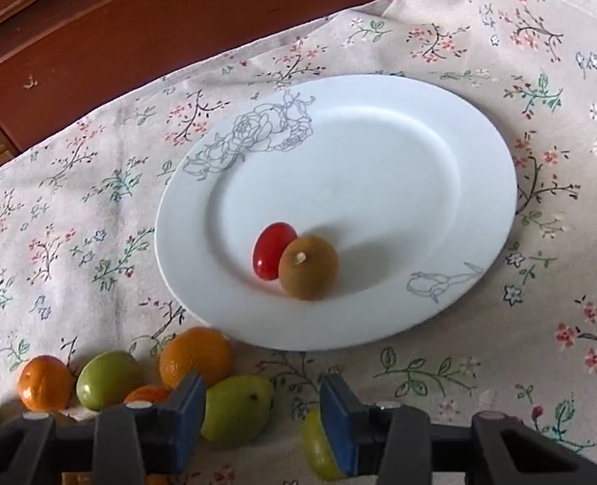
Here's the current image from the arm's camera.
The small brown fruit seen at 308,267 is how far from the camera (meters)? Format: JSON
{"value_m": 0.207}
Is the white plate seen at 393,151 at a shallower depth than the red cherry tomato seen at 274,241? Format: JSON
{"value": false}
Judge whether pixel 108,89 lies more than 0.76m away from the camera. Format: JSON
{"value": false}
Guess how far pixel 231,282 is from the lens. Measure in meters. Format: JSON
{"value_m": 0.236}
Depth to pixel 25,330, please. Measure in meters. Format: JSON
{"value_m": 0.269}
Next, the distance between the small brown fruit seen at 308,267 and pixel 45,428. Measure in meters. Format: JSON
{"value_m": 0.143}
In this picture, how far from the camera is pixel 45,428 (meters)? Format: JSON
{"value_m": 0.075}
